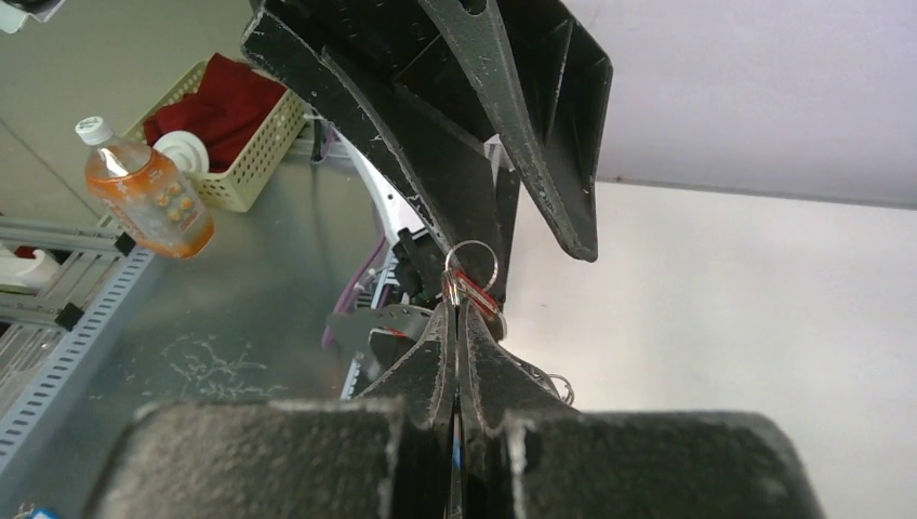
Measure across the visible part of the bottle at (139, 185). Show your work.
Real size ~ 9.2 cm
Endpoints: (112, 211), (169, 159)
Size in the image = sqrt((169 - 112)**2 + (211 - 159)**2) = 77 px
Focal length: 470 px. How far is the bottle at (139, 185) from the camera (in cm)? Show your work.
Depth = focal length * real size / size in the image = 470 * 9.2 / 77 = 56.2 cm
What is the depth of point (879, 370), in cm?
51.6
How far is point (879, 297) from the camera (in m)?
0.571
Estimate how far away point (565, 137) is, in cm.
15.3
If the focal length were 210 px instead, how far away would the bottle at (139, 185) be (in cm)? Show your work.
Depth = focal length * real size / size in the image = 210 * 9.2 / 77 = 25.1 cm
